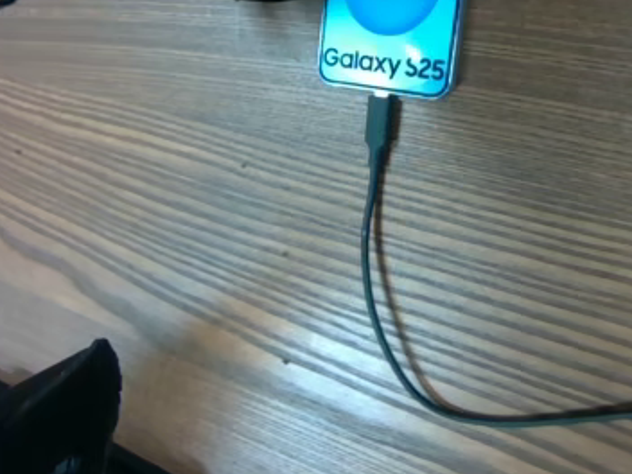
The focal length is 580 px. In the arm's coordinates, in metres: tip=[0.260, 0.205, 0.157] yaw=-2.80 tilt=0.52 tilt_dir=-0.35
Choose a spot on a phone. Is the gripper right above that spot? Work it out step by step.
Phone: pixel (392, 26)
Where the gripper would land: (562, 211)
Error right in the picture ≈ -0.076 m
Error up in the picture ≈ 0.080 m
Picture right, in the arm's axes = (cos(yaw), sin(yaw)) = (cos(-2.80), sin(-2.80)) = (-0.942, -0.335)
Picture up, in the arm's axes = (-sin(yaw), cos(yaw)) = (0.335, -0.942)
Move = error right · picture right + error up · picture up = -0.076 · (-0.942, -0.335) + 0.080 · (0.335, -0.942) = (0.098, -0.050) m
Target = tip + move = (0.260, 0.205) + (0.098, -0.050) = (0.358, 0.155) m
Length of the move = √(0.098² + (-0.050)²) = 0.110 m
Lined up (within 0.02 m)? 0.110 ≥ 0.02, so no
